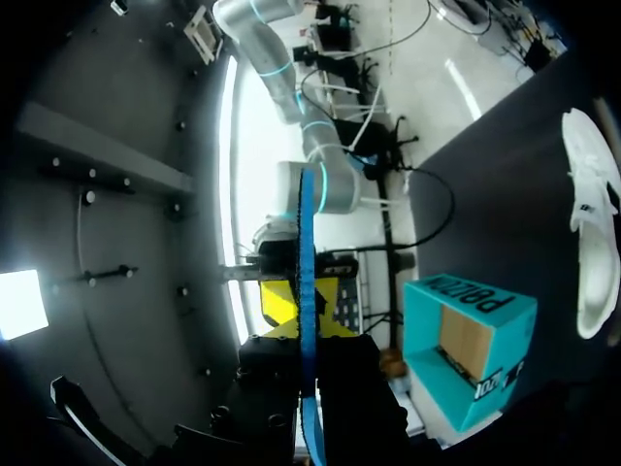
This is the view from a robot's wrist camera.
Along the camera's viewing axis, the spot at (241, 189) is 317.5cm out.
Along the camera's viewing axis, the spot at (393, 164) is 233.4cm out.
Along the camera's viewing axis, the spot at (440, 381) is 39.6cm out.
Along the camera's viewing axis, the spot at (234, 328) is 265.6cm out.
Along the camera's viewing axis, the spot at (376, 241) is 304.1cm out.
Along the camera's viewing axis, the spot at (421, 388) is 191.7cm out.
